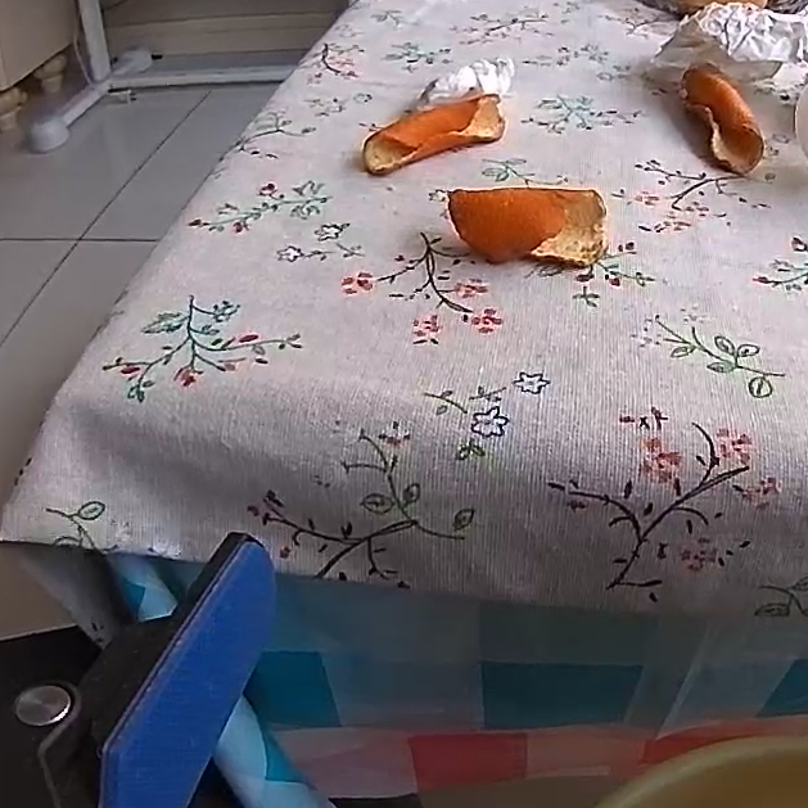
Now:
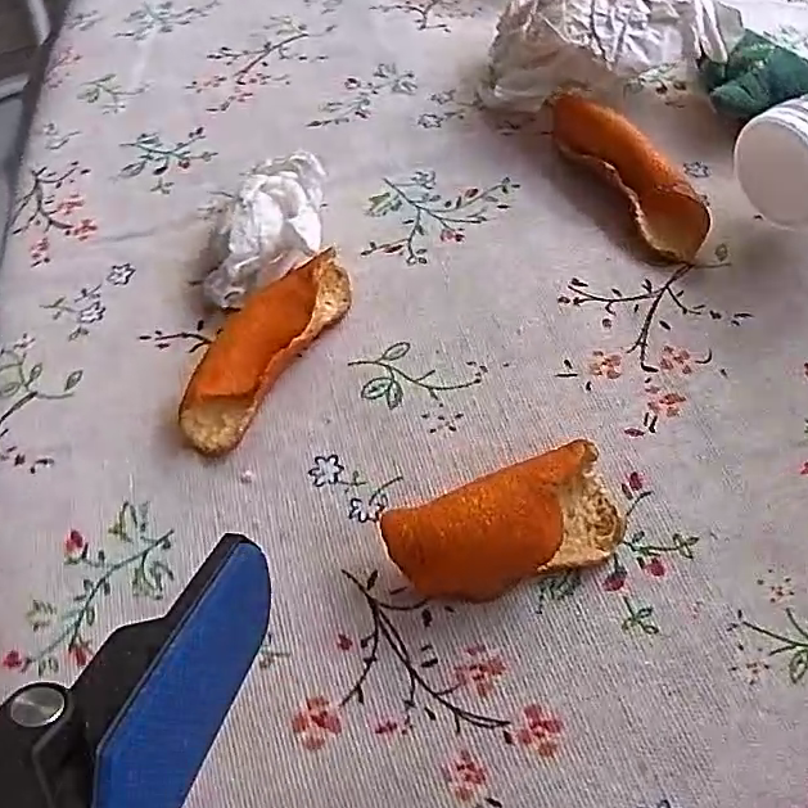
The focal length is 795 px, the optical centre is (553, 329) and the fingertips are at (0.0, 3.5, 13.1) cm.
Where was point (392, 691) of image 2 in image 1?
[412, 282]
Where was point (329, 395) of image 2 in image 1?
[462, 169]
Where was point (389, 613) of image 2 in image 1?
[436, 255]
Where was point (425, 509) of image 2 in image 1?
[482, 192]
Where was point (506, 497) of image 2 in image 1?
[532, 197]
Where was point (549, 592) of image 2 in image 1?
[539, 270]
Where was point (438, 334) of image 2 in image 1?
[548, 161]
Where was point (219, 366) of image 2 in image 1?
[399, 128]
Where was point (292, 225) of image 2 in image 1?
[479, 81]
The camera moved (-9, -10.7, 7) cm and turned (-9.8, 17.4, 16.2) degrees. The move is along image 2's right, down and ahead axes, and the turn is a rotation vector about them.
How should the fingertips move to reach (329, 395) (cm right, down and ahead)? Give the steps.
In image 1: (462, 169)
Lens distortion: small
Corrected for the turn = (462, 169) rotated by (9.8, -17.4, -16.2) degrees = (120, 73)
Disparity in y = 73 − 395 = -322 px
Pixels from centre = 73 − 329 = -256 px
Depth = (focal length × move down − pixels from centre × move ahead) / disparity = (795 × (-10.7) − (-256) × 7) / (-322) = (-8506.5 − (-1792)) / (-322) = -6714.5 / (-322) = 20.9 cm
Right of the camera ≈ -6.1 cm
Down from the camera ≈ 1.8 cm
From the fingertips = (right, down, depth) − fingertips = (-6.1, 1.8, 20.9) − (0.0, 3.5, 13.1) = (-6.1, -1.7, 7.8) cm
Between the fingers? no
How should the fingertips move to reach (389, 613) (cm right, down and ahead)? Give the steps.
In image 1: (436, 255)
Lens distortion: noticeable, but triangulation still works here
Corrected for the turn = (436, 255) rotated by (9.8, -17.4, -16.2) degrees = (124, 178)
Disparity in y = 178 − 613 = -435 px
Pixels from centre = 178 − 329 = -151 px
Depth = (focal length × move down − pixels from centre × move ahead) / disparity = (795 × (-10.7) − (-151) × 7) / (-435) = (-8506.5 − (-1057)) / (-435) = -7449.5 / (-435) = 17.1 cm
Right of the camera ≈ -3.8 cm
Down from the camera ≈ 6.5 cm
From the fingertips = (right, down, depth) − fingertips = (-3.8, 6.5, 17.1) − (0.0, 3.5, 13.1) = (-3.8, 3.0, 4.0) cm
Between the fingers? no
